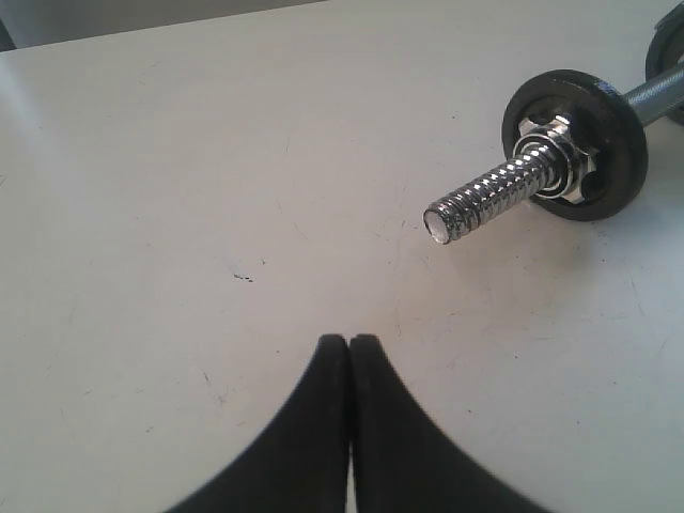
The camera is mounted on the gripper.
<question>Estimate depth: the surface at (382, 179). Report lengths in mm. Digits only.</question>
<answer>383</answer>
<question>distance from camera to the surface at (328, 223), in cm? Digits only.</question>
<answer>35.2</answer>
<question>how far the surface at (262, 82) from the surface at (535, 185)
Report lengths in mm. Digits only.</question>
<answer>308</answer>
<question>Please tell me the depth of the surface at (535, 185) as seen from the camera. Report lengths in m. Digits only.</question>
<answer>0.294</answer>
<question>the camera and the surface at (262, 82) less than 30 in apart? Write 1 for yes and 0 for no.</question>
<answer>1</answer>
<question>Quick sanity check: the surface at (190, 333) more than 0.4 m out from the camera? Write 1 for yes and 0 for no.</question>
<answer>0</answer>
